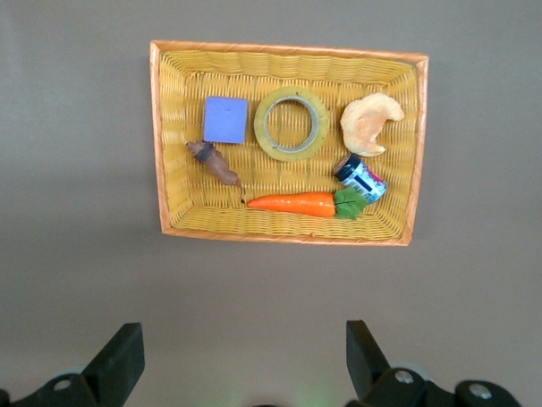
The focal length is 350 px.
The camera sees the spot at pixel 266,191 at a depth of 22.9 inches.
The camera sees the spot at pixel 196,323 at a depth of 25.2 inches.
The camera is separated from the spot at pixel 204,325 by 25.2 inches.
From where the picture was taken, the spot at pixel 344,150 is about 22.3 inches away.
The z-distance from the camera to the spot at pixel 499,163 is 22.6 inches.
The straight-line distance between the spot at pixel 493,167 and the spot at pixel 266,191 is 15.0 inches.
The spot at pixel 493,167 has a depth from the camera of 22.7 inches.
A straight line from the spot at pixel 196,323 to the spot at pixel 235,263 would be 5.5 inches long.
